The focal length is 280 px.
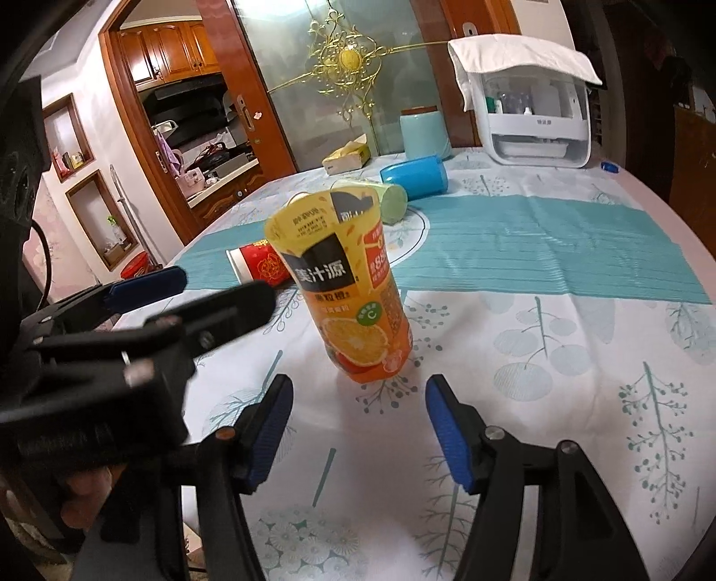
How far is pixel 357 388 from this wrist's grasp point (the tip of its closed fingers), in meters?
0.074

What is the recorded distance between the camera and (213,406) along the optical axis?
22.0 cm

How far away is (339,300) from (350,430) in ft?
0.309

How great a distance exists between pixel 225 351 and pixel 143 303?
14.7 centimetres

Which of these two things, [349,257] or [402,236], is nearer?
[349,257]

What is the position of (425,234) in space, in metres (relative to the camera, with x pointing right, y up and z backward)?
(0.084, 0.092, -0.328)

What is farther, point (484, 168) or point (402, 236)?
point (484, 168)

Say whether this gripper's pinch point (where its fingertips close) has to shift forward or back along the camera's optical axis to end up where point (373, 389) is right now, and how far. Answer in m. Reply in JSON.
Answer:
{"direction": "forward", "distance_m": 0.065}

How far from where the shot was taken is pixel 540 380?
0.157 m

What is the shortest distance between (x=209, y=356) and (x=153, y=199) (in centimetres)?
151.3

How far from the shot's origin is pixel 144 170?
95.6cm

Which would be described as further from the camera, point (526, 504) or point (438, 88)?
point (438, 88)

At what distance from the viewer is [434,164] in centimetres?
37.4

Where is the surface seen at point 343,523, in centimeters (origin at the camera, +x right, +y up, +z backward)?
(-1.0, -13.0, -12.7)

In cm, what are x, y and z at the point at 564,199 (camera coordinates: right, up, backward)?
(32.1, 16.9, -31.4)

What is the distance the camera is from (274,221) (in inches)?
5.82

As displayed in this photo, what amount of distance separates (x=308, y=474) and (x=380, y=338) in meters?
0.105

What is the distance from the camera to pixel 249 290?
96 millimetres

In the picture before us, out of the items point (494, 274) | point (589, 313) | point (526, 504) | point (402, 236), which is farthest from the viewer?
point (402, 236)

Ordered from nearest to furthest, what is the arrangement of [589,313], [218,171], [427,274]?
[589,313] → [427,274] → [218,171]

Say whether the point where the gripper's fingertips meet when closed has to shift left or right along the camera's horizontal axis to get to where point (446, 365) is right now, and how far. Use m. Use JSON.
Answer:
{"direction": "right", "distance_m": 0.063}

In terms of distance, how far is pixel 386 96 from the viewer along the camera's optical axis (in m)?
0.620

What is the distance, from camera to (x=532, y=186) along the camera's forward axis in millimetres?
368

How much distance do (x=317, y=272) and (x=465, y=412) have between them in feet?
0.294

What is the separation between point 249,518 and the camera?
137mm

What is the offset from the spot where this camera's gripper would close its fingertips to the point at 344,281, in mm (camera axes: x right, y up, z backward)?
(-8, 50, -5)

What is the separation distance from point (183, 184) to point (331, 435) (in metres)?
1.696
